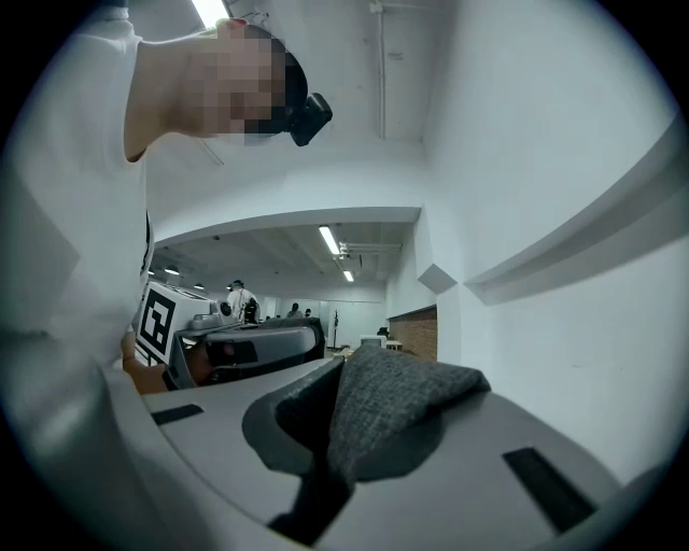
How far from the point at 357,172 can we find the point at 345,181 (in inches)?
6.75

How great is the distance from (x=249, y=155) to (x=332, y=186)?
1752 mm

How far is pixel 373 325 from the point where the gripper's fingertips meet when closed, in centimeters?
603.4

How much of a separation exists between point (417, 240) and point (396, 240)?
2.47 metres

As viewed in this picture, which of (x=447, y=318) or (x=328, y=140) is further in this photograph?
(x=328, y=140)

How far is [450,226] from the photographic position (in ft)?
3.41

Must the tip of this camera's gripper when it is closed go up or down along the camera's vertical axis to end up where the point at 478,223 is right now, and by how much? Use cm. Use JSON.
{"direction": "up", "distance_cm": 34.8}

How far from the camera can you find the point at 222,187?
1.90 meters

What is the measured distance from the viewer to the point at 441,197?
1.17 meters

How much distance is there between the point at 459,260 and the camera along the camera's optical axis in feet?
3.10

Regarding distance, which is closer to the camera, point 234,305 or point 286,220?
point 286,220

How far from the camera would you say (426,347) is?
2.04 metres

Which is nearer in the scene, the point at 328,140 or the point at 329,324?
the point at 328,140

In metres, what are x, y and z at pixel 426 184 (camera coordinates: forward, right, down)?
(1.314, 0.781, -0.873)

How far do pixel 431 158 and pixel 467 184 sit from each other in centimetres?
80.0

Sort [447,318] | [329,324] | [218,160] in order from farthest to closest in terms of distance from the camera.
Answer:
1. [329,324]
2. [218,160]
3. [447,318]

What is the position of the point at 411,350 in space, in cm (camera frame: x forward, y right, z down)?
(289.5, 132.9, 143.8)

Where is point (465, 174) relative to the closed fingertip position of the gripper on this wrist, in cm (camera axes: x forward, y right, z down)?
(66.4, 76.2, -68.9)

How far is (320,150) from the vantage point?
5.530 feet

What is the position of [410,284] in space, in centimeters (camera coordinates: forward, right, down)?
(260.5, 111.8, 12.8)

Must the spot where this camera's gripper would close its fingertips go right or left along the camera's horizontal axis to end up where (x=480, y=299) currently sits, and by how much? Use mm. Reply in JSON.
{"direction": "right", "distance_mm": 882}

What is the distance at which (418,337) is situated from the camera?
2.50 metres

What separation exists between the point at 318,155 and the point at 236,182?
122.6cm

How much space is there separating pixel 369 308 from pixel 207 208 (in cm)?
547.5

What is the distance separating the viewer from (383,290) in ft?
19.72

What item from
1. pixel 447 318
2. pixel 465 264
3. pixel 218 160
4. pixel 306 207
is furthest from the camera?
pixel 218 160

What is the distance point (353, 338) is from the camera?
5.73 m
